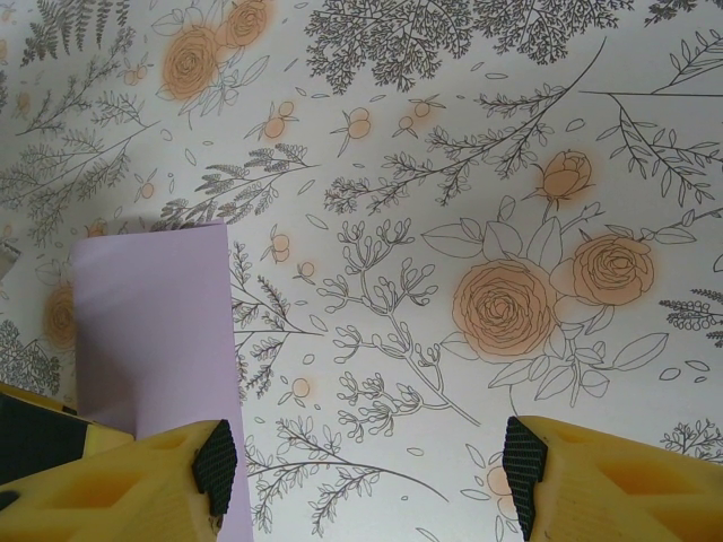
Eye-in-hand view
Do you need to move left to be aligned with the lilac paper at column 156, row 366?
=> Yes.
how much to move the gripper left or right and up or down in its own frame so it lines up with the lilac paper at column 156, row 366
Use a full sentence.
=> In the gripper frame, pointing the fingers straight at the lilac paper at column 156, row 366 calls for a shift of 4.5 in to the left and 3.0 in down.
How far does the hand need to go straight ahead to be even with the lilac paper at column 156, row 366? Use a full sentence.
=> Along the tool axis, the lilac paper at column 156, row 366 sits beyond the tool tip by 5.0 in.
